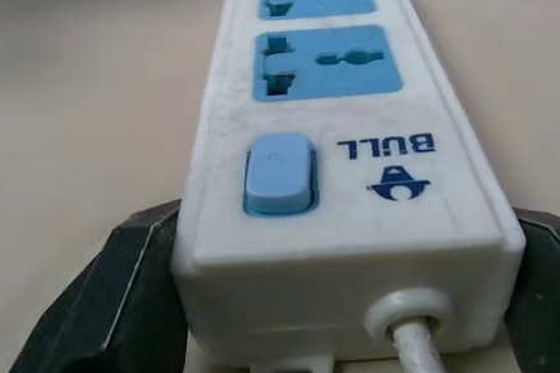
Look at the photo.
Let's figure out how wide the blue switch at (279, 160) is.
1.1 cm
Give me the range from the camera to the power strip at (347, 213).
8.1 cm
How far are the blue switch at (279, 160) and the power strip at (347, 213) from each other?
1.5 cm
